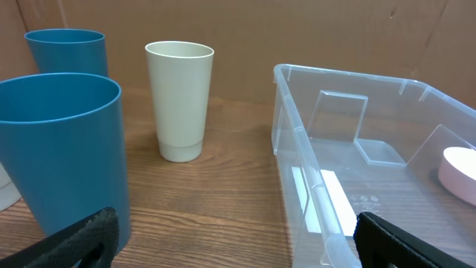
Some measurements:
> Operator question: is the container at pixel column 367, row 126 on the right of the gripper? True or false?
true
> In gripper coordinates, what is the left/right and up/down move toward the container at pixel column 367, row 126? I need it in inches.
9.5in to the right / 4.4in down
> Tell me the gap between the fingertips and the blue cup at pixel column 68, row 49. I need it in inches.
around 12.4in
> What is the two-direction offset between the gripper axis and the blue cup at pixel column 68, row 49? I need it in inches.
8.1in to the left / 1.5in up
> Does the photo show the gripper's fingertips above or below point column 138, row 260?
above
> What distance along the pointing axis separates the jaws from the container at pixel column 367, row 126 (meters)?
around 0.340m
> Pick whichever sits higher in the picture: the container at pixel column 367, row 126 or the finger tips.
the container at pixel column 367, row 126
